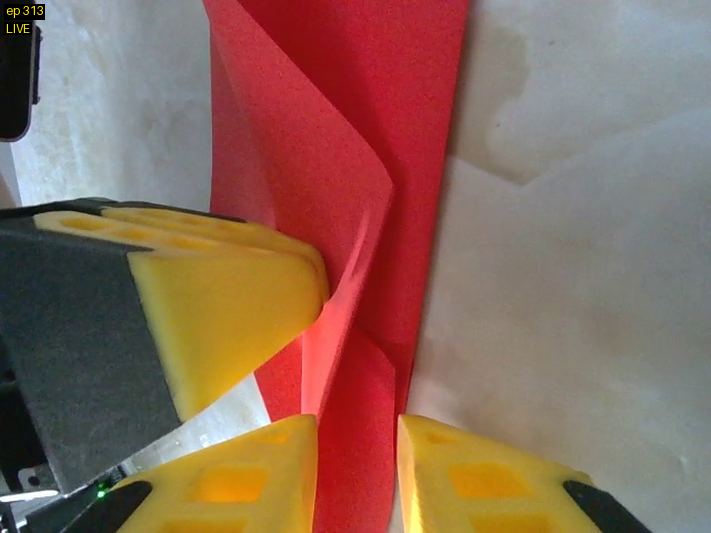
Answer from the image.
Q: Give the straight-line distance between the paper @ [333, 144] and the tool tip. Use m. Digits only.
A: 0.066
